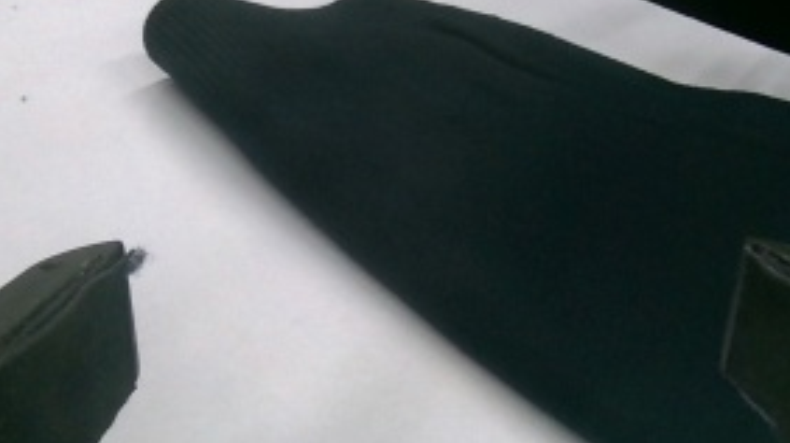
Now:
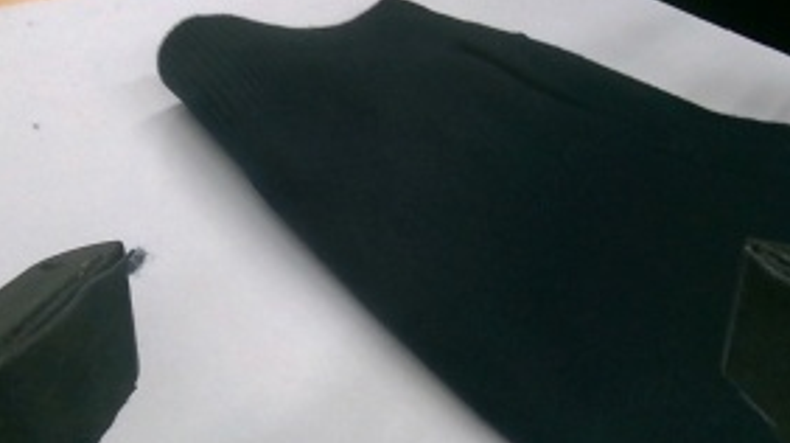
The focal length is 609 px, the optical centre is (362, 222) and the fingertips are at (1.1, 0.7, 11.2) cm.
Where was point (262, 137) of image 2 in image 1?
[249, 102]
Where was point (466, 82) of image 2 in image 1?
[443, 57]
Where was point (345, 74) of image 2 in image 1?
[327, 48]
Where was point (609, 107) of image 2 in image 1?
[580, 79]
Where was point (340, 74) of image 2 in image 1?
[322, 48]
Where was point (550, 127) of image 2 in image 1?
[525, 97]
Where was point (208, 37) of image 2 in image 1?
[194, 12]
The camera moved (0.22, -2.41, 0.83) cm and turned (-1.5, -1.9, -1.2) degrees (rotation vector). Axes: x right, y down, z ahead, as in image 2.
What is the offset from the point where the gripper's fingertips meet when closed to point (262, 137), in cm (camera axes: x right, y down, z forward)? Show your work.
Same point in image 1: (249, 102)
Lens distortion: small
Corrected for the turn = (249, 102) rotated by (1.5, 1.9, 1.2) degrees = (272, 84)
Shift in y = 84 - 137 = -53 px
Pixels from centre = 84 - 222 = -138 px
Depth = (focal length · move down - pixels from centre · move ahead) / shift = (609 · (-2.41) - (-138) · 0.83) / (-53) = (-1467.69 - (-114.54)) / (-53) = -1353.15 / (-53) = 25.5 cm
Right of the camera = (x - centre x) · depth / focal length = (262 - 362) · 25.5 / 609 = -4.2 cm
Down from the camera = (y - centre y) · depth / focal length = (137 - 222) · 25.5 / 609 = -3.6 cm
From the fingertips = (right, down, depth) - fingertips = (-4.2, -3.6, 25.5) - (1.1, 0.7, 11.2) = (-5.3, -4.3, 14.3) cm
Would the fingertips close on that exact spot? no
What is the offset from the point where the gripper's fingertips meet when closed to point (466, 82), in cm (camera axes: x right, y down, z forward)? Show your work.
Same point in image 1: (443, 57)
Lens distortion: small
Corrected for the turn = (443, 57) rotated by (1.5, 1.9, 1.2) degrees = (468, 41)
Shift in y = 41 - 82 = -41 px
Pixels from centre = 41 - 222 = -181 px
Depth = (focal length · move down - pixels from centre · move ahead) / shift = (609 · (-2.41) - (-181) · 0.83) / (-41) = (-1467.69 - (-150.23)) / (-41) = -1317.46 / (-41) = 32.1 cm
Right of the camera = (x - centre x) · depth / focal length = (466 - 362) · 32.1 / 609 = 5.5 cm
Down from the camera = (y - centre y) · depth / focal length = (82 - 222) · 32.1 / 609 = -7.4 cm
From the fingertips = (right, down, depth) - fingertips = (5.5, -7.4, 32.1) - (1.1, 0.7, 11.2) = (4.4, -8.1, 20.9) cm
Would the fingertips close on that exact spot? no
